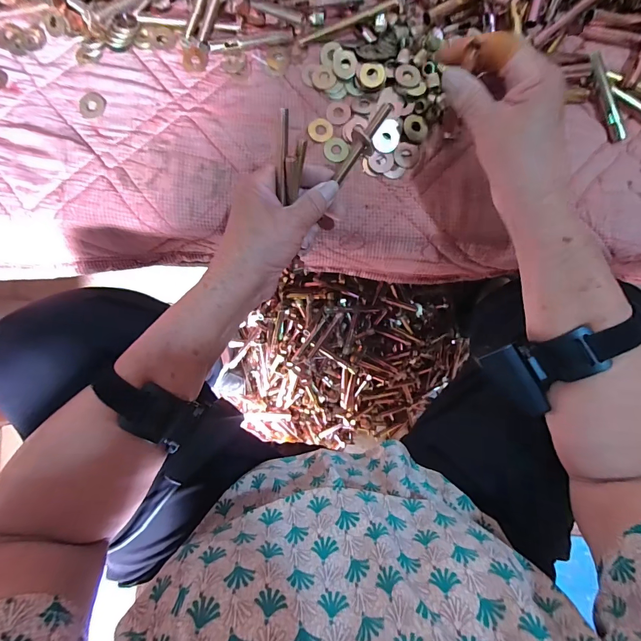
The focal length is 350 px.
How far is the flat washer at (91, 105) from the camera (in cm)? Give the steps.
Endpoints: (78, 105), (106, 105)
Real size ≈ 2.7 cm
Size in the image = 106 - 78 = 28 px
Depth = focal length × real size / size in the image = 350 × 2.7 / 28 = 33.8 cm
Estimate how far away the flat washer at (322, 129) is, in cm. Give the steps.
Endpoints: (307, 130), (333, 130)
Real size ≈ 2.6 cm
Size in the image = 333 - 307 = 26 px
Depth = focal length × real size / size in the image = 350 × 2.6 / 26 = 35.0 cm
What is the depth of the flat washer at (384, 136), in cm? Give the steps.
Endpoints: (386, 118), (386, 154)
Real size ≈ 3.4 cm
Size in the image = 154 - 118 = 36 px
Depth = focal length × real size / size in the image = 350 × 3.4 / 36 = 33.1 cm
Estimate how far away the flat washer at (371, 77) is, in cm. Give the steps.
Endpoints: (358, 76), (386, 76)
Real size ≈ 2.7 cm
Size in the image = 386 - 358 = 28 px
Depth = focal length × real size / size in the image = 350 × 2.7 / 28 = 33.8 cm
